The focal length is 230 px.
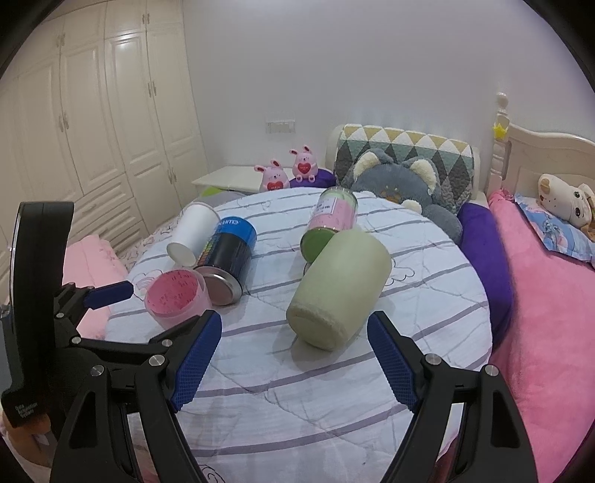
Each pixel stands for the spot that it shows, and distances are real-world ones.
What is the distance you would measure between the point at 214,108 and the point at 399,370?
6.800ft

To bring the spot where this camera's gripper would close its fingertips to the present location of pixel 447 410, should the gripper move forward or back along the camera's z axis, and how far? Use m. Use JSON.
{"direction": "back", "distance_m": 0.084}

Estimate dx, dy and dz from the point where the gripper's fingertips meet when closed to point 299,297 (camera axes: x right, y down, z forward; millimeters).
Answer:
(4, 0, 59)

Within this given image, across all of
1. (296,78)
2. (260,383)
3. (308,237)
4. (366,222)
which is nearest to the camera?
(260,383)

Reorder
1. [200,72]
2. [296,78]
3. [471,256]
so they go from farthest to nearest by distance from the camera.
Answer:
[200,72] → [296,78] → [471,256]

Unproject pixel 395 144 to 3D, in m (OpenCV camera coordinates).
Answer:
(0.462, -0.497, 0.876)

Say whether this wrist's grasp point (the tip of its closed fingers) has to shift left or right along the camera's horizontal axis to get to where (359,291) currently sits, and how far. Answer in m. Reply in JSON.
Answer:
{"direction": "right", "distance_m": 0.054}

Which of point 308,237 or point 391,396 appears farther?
point 308,237

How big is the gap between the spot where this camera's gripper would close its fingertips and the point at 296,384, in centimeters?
8.9

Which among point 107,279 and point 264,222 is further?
point 107,279

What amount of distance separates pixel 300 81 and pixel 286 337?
1.401 meters

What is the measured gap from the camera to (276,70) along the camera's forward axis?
1.096m

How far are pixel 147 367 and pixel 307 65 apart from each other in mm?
1459

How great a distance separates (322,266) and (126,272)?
94.3cm

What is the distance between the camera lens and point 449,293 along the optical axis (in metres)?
0.231

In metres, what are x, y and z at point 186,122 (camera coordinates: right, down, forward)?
(-0.967, -1.200, 1.661)

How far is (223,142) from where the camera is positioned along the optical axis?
5.667 feet

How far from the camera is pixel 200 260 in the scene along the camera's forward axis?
242 mm

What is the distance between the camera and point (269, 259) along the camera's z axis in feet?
1.067

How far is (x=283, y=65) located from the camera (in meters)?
1.052

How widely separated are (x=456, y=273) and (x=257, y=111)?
5.209ft

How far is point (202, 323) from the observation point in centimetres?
10.0

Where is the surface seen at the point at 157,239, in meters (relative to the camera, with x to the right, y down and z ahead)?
(-0.875, -0.099, 1.293)

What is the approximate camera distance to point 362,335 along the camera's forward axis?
20.7cm

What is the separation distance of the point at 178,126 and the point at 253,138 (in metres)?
0.769

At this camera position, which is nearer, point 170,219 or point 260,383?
point 260,383

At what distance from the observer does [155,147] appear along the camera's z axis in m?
1.512
